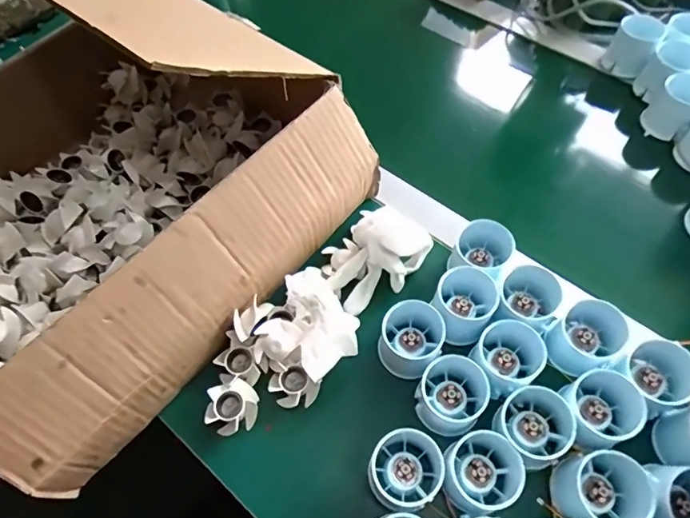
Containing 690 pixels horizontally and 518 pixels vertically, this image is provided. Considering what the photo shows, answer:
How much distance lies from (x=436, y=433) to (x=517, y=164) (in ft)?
2.61

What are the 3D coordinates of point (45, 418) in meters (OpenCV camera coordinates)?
(-0.211, 0.112, 0.337)

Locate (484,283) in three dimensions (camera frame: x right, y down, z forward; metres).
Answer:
(0.124, 0.022, 0.421)

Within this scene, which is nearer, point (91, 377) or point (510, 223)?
point (91, 377)

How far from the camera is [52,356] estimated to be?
13.07 inches

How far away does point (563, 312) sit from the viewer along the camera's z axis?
39.6cm

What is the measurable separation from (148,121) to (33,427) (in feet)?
1.12

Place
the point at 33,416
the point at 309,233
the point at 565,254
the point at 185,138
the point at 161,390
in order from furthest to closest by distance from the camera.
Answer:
the point at 565,254 > the point at 185,138 > the point at 309,233 > the point at 161,390 > the point at 33,416

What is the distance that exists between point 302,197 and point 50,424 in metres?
0.26

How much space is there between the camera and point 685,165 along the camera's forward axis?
0.54 m

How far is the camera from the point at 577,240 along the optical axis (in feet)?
3.54

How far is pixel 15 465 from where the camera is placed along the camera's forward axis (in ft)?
1.07

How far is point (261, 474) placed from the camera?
1.304 feet

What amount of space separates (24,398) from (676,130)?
2.238 ft

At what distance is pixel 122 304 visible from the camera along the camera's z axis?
1.155 feet

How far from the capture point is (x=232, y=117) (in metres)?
0.52

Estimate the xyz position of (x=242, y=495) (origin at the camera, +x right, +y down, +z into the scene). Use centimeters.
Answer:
(-8.4, 19.5, 39.2)

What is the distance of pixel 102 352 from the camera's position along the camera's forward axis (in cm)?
35.0

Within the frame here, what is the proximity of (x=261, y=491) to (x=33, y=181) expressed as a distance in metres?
0.38

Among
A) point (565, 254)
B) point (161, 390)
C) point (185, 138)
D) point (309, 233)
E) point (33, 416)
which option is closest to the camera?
point (33, 416)

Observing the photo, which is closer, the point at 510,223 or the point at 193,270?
the point at 193,270

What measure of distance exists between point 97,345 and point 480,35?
0.71 metres

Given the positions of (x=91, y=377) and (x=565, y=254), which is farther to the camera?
(x=565, y=254)
